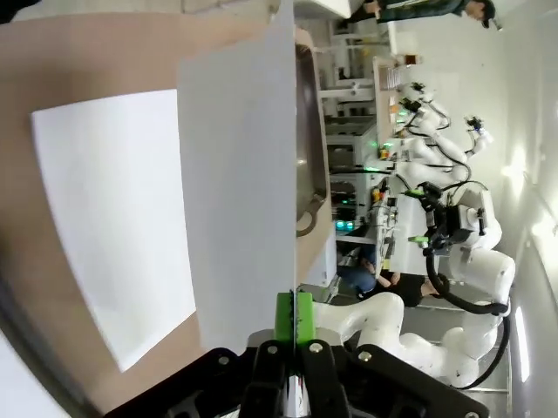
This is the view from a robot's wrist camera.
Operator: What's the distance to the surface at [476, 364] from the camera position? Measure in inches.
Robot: 31.3 in
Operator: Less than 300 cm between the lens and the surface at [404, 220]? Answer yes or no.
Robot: Yes
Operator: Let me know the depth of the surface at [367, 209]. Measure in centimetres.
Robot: 240.1 cm
